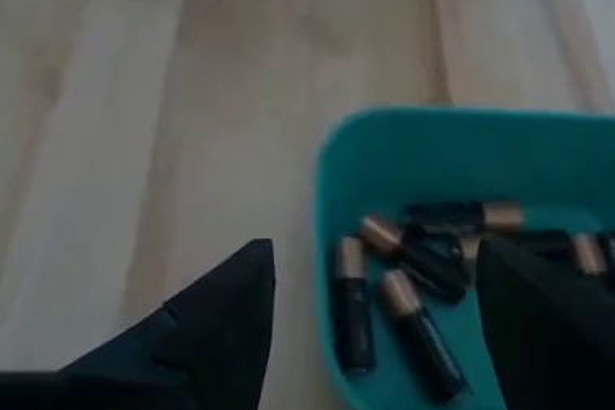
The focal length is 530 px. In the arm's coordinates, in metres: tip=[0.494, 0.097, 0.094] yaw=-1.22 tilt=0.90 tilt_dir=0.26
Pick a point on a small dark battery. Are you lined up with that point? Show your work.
Small dark battery: pixel (349, 288)
Going straight down, the gripper lands at: (315, 359)
Offset right in the picture ~ 0.010 m
Offset up in the picture ~ 0.023 m
Picture right, in the arm's axes = (cos(yaw), sin(yaw)) = (cos(-1.22), sin(-1.22)) = (0.344, -0.939)
Picture up, in the arm's axes = (-sin(yaw), cos(yaw)) = (0.939, 0.344)
Move = offset right * picture right + offset up * picture up = 0.010 * (0.344, -0.939) + 0.023 * (0.939, 0.344) = (0.025, -0.001) m
New position = tip + move = (0.494, 0.097) + (0.025, -0.001) = (0.519, 0.096) m
Distance to move = sqrt(0.025**2 + (-0.001)**2) = 0.025 m
Lined up (within 0.02 m)? 0.025 >= 0.02, so no
